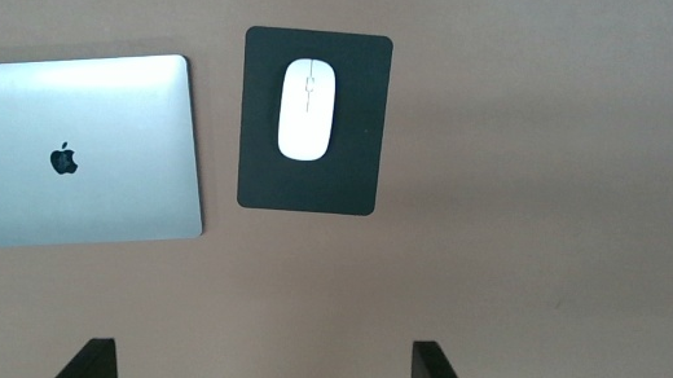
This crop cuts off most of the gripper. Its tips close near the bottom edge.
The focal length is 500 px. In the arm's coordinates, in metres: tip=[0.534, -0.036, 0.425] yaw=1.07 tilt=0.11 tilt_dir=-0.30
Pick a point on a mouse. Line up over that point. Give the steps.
Mouse: pixel (307, 110)
Spot straight below the gripper: (278, 157)
Offset right in the image ≈ 0.034 m
Offset up in the image ≈ 0.056 m
Image right, in the arm's axes = (cos(yaw), sin(yaw)) = (cos(1.07), sin(1.07)) = (0.480, 0.877)
Image up, in the arm's axes = (-sin(yaw), cos(yaw)) = (-0.877, 0.480)
Move = offset right · image right + offset up · image up = 0.034 · (0.480, 0.877) + 0.056 · (-0.877, 0.480) = (-0.033, 0.057) m
Goal = tip + move = (0.534, -0.036) + (-0.033, 0.057) = (0.501, 0.021) m
Distance to move = √((-0.033)² + 0.057²) = 0.066 m
Lined up to begin with (within 0.02 m)? 0.066 ≥ 0.02, so no
